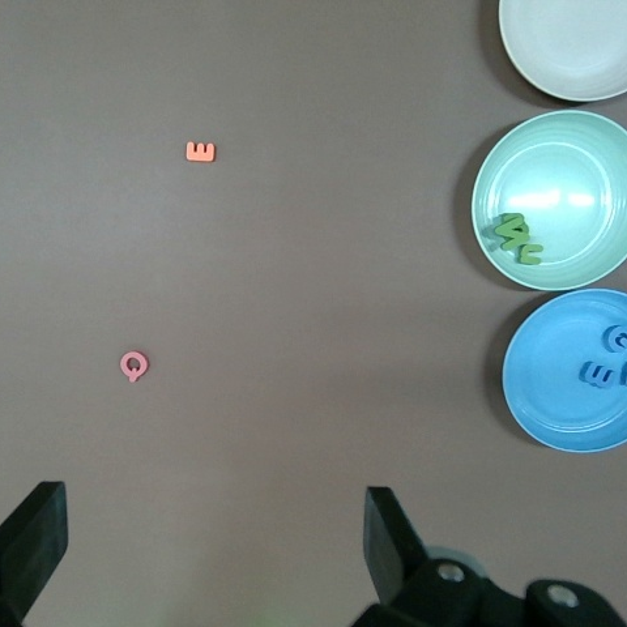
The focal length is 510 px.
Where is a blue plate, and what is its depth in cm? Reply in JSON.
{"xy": [581, 369], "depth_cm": 60.5}
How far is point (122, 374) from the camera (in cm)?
63.9
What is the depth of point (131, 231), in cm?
61.3
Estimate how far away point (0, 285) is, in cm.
63.0
